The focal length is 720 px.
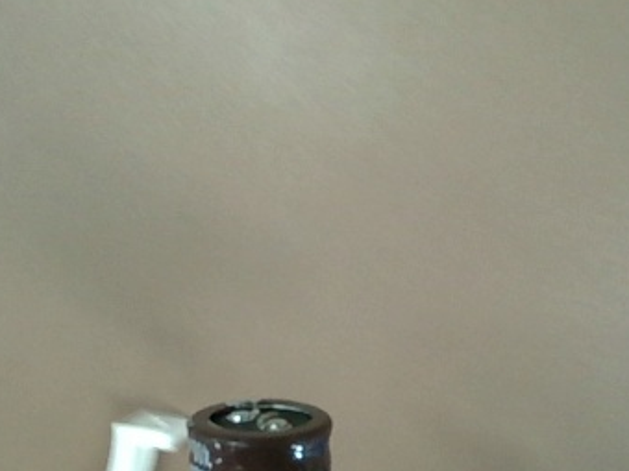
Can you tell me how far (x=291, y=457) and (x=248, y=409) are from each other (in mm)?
22

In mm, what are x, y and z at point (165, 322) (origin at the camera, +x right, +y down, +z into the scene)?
(-70, 41, 335)

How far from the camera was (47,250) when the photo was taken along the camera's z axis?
1.132 feet

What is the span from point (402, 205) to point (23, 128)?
18.5 cm

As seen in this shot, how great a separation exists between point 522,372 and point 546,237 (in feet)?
0.191

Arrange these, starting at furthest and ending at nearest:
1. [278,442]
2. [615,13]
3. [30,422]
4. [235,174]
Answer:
[30,422]
[235,174]
[615,13]
[278,442]

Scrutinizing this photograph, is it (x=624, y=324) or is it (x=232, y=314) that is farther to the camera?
(x=232, y=314)

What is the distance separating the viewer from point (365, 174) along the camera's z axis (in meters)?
0.314

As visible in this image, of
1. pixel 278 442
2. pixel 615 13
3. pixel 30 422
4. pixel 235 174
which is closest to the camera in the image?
pixel 278 442

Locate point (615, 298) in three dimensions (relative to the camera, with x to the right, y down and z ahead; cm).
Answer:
(12.4, 2.6, 29.5)

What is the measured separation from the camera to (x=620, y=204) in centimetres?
29.3

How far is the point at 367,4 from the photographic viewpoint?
12.23 inches

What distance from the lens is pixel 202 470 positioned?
0.453 ft

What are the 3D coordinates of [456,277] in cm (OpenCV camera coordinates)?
(6.1, 1.9, 30.8)

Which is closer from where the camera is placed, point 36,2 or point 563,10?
point 563,10

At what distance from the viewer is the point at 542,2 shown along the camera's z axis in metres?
0.297

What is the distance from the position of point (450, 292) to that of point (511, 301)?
26 mm

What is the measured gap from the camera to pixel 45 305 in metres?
0.347

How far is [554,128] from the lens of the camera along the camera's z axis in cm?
29.8

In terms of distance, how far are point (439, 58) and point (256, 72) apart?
7.9cm

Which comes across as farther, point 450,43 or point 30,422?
point 30,422

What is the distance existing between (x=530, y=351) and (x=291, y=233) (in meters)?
0.115

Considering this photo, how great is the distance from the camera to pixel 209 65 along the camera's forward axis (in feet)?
1.068
